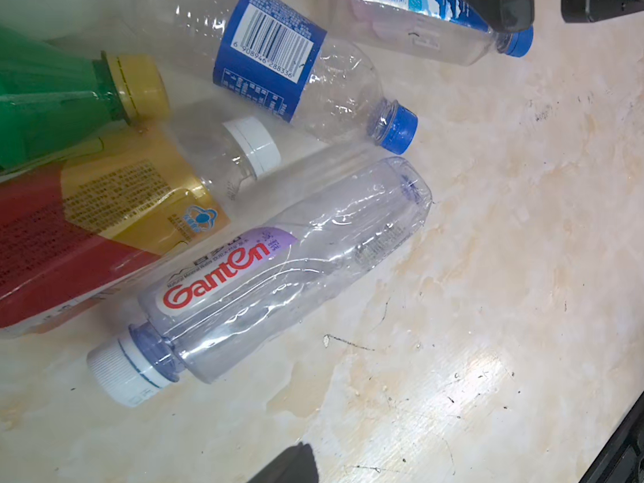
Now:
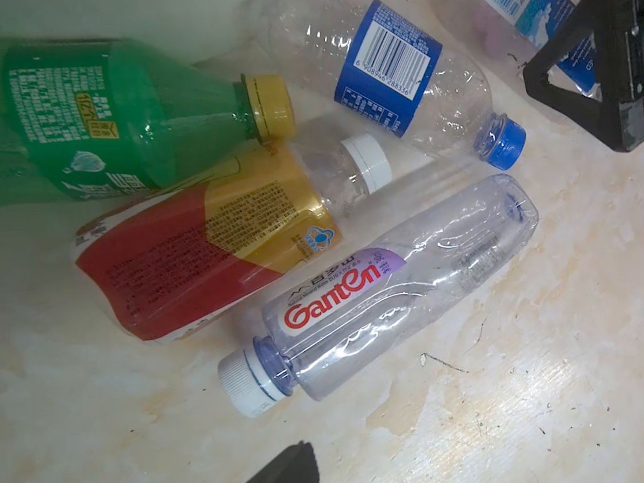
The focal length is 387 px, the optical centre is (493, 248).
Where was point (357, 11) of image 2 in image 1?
out of view
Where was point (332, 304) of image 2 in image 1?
[218, 283]
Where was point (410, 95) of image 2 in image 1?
[294, 78]
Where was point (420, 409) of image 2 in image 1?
[326, 389]
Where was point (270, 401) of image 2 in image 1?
[152, 387]
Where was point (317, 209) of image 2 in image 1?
[197, 190]
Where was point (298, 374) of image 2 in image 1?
[183, 356]
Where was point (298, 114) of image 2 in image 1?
[173, 96]
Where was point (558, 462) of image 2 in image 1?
[468, 427]
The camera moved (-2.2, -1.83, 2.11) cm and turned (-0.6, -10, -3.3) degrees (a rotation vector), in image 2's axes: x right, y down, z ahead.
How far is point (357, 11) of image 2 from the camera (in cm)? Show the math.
In image 1: out of view, so can't triangulate
Estimated depth ≈ 20.0 cm
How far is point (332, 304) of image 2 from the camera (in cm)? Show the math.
In image 1: (218, 283)
Lens distortion: small
Corrected for the turn = (218, 283) rotated by (0.6, 10, 3.3) degrees = (308, 263)
Disparity in y = 263 − 304 = -41 px
Pixels from centre = 263 − 248 = 15 px
Depth = (focal length × move down − pixels from centre × move ahead) ÷ disparity = (387 × (-1.83) − 15 × 2.11) ÷ (-41) = (-708.21 − 31.65) ÷ (-41) = -739.86 ÷ (-41) = 18.0 cm
